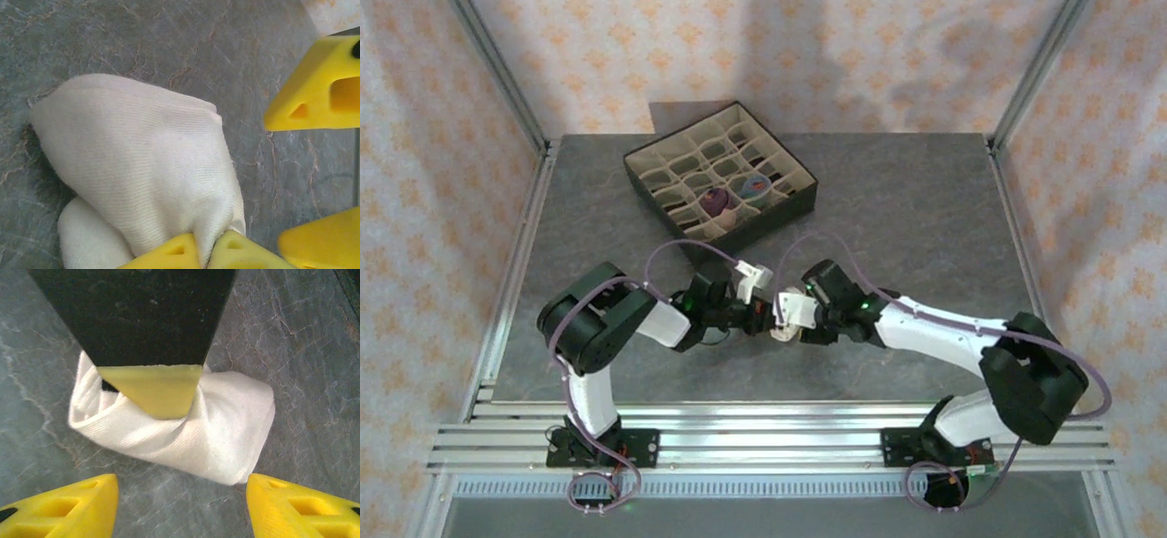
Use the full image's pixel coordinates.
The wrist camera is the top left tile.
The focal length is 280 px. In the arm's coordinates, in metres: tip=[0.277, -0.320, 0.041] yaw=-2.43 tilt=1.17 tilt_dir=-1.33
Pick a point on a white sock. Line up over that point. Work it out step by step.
White sock: pixel (138, 160)
Going straight down, the gripper lands at: (152, 258)
Offset right in the picture ≈ -0.030 m
Offset up in the picture ≈ 0.023 m
Picture right, in the arm's axes = (cos(yaw), sin(yaw)) = (cos(-2.43), sin(-2.43)) = (-0.757, -0.653)
Picture up, in the arm's axes = (-sin(yaw), cos(yaw)) = (0.653, -0.757)
Move = offset right · picture right + offset up · picture up = -0.030 · (-0.757, -0.653) + 0.023 · (0.653, -0.757) = (0.038, 0.002) m
Target = tip + move = (0.277, -0.320) + (0.038, 0.002) = (0.315, -0.318) m
Length of the move = √(0.038² + 0.002²) = 0.038 m
Lined up before moving (within 0.02 m)? 0.038 ≥ 0.02, so no
